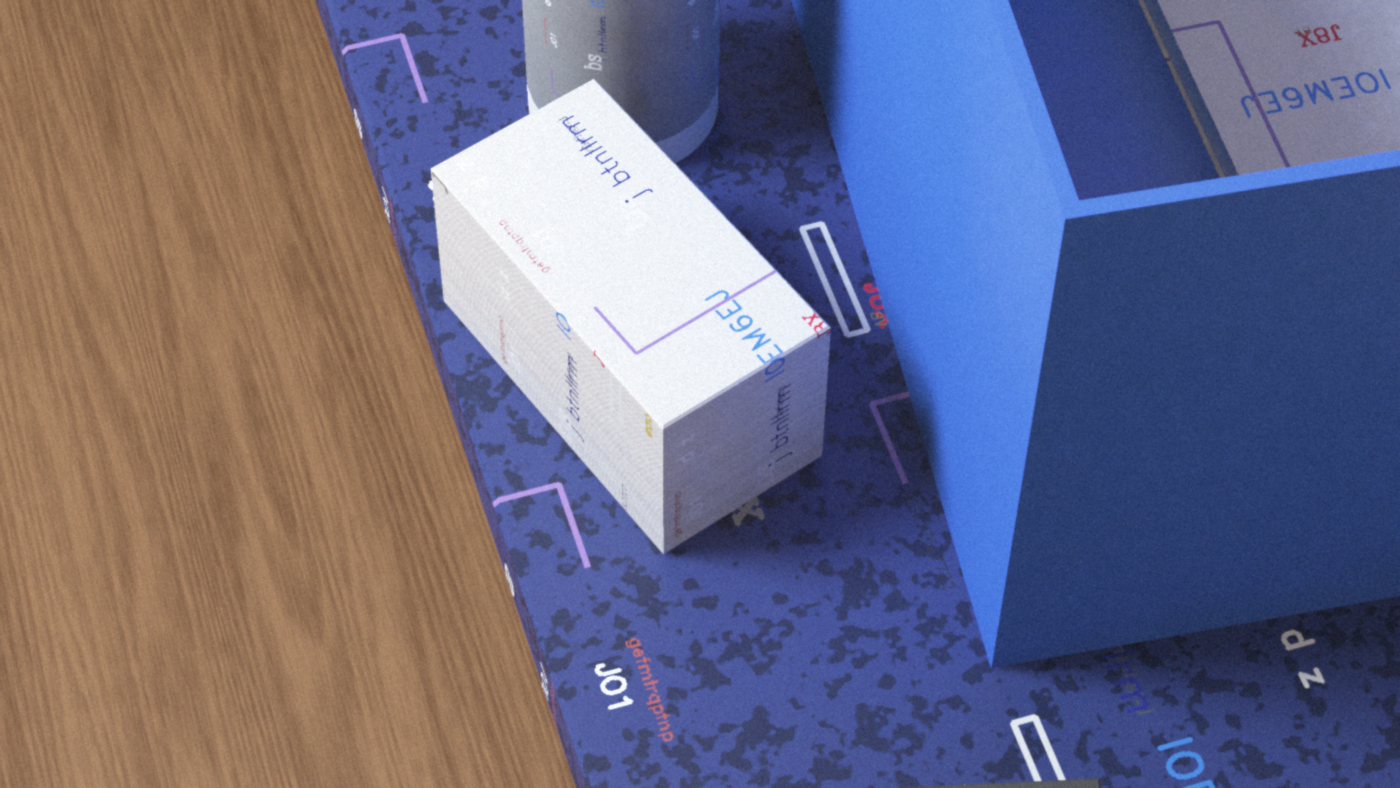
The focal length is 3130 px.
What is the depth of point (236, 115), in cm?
229.3
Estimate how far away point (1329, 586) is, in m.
0.956
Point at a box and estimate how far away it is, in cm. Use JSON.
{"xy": [631, 313], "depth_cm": 94.3}
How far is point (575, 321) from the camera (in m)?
0.942
